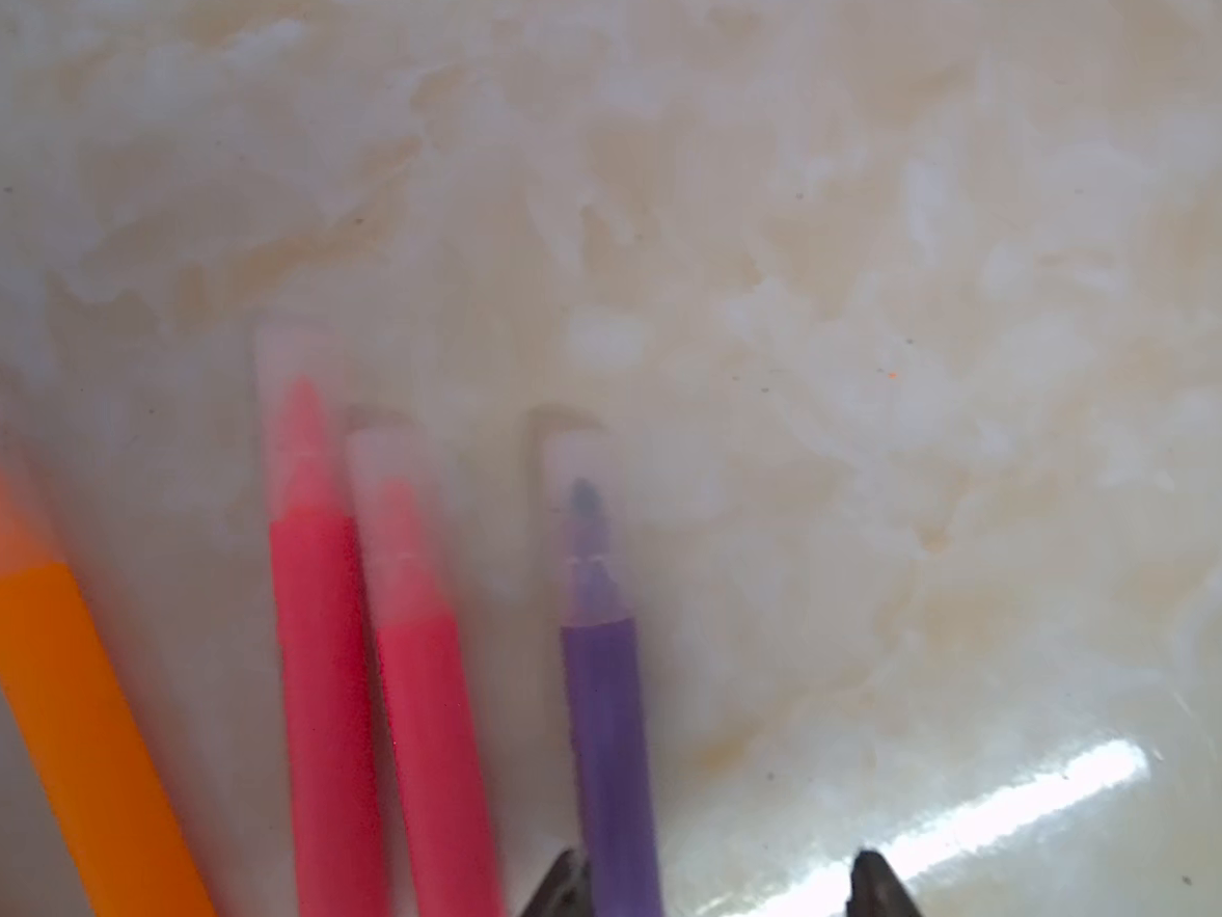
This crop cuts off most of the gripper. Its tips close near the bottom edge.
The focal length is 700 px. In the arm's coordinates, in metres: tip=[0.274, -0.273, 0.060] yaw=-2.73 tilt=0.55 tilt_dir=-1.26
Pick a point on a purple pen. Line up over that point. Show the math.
Purple pen: at (579, 474)
Where the gripper would land: (694, 773)
Gap right in the picture ~ -0.024 m
Gap up in the picture ~ 0.060 m
Picture right, in the arm's axes = (cos(yaw), sin(yaw)) = (cos(-2.73), sin(-2.73)) = (-0.916, -0.400)
Picture up, in the arm's axes = (-sin(yaw), cos(yaw)) = (0.400, -0.916)
Move = gap right * picture right + gap up * picture up = -0.024 * (-0.916, -0.400) + 0.060 * (0.400, -0.916) = (0.046, -0.045) m
New position = tip + move = (0.274, -0.273) + (0.046, -0.045) = (0.320, -0.318) m
Length of the move = sqrt(0.046**2 + (-0.045)**2) = 0.064 m
Lined up already (within 0.02 m)? 0.064 >= 0.02, so no
